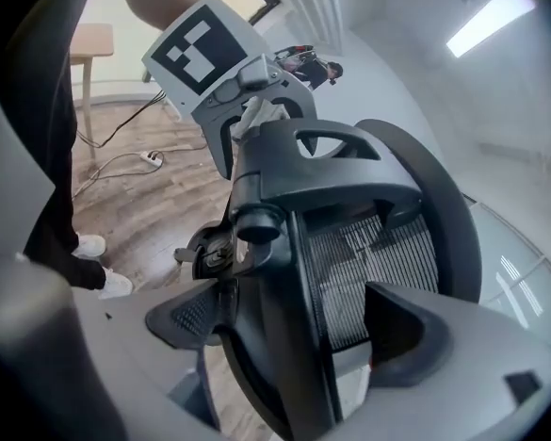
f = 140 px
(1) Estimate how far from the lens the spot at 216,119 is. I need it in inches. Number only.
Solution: 5.5
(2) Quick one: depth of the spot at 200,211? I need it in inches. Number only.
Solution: 41.4
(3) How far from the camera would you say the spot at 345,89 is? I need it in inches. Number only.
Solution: 60.5
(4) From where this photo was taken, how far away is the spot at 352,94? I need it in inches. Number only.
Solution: 60.3
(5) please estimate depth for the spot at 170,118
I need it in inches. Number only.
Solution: 44.4
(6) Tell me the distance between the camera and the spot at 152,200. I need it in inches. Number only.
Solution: 31.9
